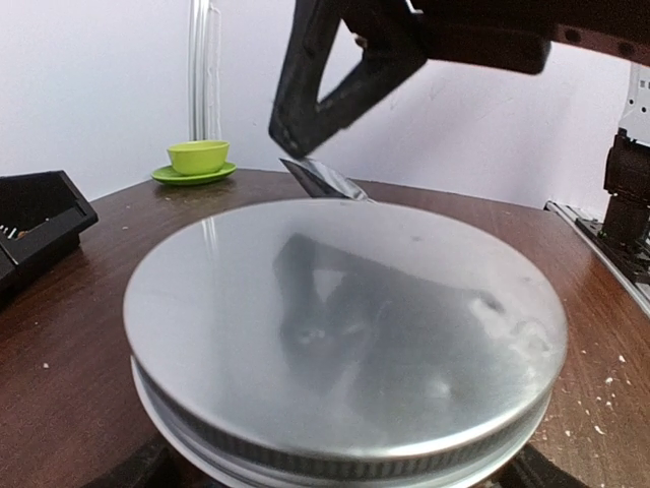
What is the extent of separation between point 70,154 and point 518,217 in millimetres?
677

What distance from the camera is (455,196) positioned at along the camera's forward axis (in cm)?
51.6

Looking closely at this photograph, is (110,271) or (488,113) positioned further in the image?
(488,113)

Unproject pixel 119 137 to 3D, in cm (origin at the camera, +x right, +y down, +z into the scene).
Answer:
(-36.8, -20.0, 48.5)

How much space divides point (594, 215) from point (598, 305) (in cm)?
39.1

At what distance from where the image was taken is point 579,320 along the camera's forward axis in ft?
0.699

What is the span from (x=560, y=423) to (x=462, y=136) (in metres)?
0.525

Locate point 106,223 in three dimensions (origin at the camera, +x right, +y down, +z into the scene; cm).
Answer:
(-27.6, -3.8, 35.1)

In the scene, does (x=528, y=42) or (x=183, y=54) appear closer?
(x=528, y=42)

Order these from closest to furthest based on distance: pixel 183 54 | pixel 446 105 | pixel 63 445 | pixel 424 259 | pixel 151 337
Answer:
pixel 151 337 → pixel 424 259 → pixel 63 445 → pixel 446 105 → pixel 183 54

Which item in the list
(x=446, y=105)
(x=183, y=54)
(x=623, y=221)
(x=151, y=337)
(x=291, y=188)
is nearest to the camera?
(x=151, y=337)

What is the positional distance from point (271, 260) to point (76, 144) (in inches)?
21.22

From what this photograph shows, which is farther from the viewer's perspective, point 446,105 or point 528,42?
point 446,105

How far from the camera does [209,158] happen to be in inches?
20.52

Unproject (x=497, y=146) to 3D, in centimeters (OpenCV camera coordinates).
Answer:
(29.0, -19.0, 54.0)

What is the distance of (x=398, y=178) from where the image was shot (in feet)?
2.035

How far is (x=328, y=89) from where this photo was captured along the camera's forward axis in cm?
59.0

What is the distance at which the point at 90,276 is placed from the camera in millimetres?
238

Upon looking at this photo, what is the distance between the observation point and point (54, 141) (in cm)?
36.3

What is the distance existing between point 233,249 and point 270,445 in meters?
0.043

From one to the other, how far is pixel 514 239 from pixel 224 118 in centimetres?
61.0

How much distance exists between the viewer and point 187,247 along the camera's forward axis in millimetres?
64

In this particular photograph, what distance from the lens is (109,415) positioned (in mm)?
126
